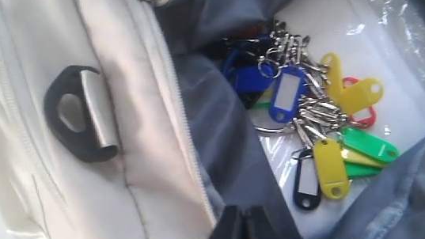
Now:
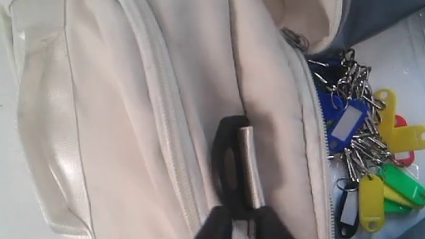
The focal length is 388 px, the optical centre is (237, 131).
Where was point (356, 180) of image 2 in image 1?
[312, 147]
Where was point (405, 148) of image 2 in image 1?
[360, 106]
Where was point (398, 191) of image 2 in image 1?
[362, 152]
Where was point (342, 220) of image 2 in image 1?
[300, 190]
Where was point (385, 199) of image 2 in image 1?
[346, 162]
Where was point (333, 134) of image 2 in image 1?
[276, 105]
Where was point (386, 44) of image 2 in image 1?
[325, 12]
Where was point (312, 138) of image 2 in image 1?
[158, 74]
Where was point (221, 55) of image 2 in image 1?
[62, 17]
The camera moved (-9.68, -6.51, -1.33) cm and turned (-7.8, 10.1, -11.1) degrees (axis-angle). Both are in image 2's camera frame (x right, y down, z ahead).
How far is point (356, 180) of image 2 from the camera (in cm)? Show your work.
Same point in image 1: (312, 147)
Lens distortion: small
Without the rotation = (312, 147) rotated by (7.8, -10.1, 11.1) degrees = (244, 102)
Disparity in x = 244 − 356 = -112 px
Pixels from centre = 244 − 237 = 7 px
Depth = (focal length × move right − pixels from centre × move ahead) / disparity = (388 × (-9.68) − 7 × (-1.33)) / (-112) = (-3755.84 − (-9.31)) / (-112) = -3746.53 / (-112) = 33.5 cm
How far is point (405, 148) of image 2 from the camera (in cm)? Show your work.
Same point in image 1: (360, 106)
Lens distortion: small
Without the rotation = (360, 106) rotated by (7.8, -10.1, 11.1) degrees = (297, 72)
Disparity in x = 297 − 405 = -108 px
Pixels from centre = 297 − 237 = 60 px
Depth = (focal length × move right − pixels from centre × move ahead) / disparity = (388 × (-9.68) − 60 × (-1.33)) / (-108) = (-3755.84 − (-79.8)) / (-108) = -3676.04 / (-108) = 34.0 cm
